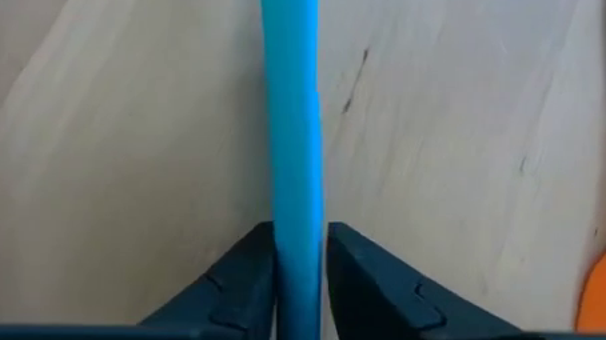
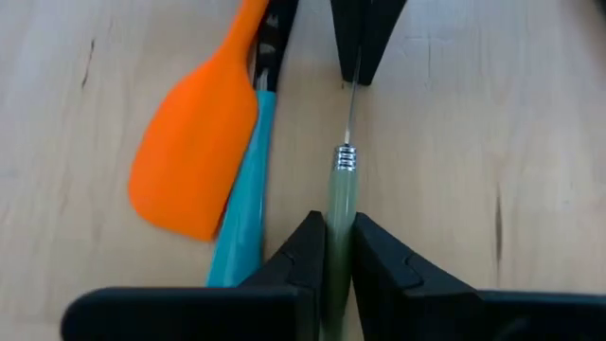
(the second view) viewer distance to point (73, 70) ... 0.095 metres
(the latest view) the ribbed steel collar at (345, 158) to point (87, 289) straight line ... 0.079 metres
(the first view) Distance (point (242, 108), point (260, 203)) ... 0.021 metres
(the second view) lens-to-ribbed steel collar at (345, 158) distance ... 0.089 metres
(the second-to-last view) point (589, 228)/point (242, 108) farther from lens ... point (589, 228)
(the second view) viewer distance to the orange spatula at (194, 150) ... 0.088 metres
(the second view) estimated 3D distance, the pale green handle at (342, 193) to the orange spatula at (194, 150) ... 0.044 metres
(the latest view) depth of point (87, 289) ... 0.082 metres
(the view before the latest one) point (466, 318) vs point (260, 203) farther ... point (260, 203)
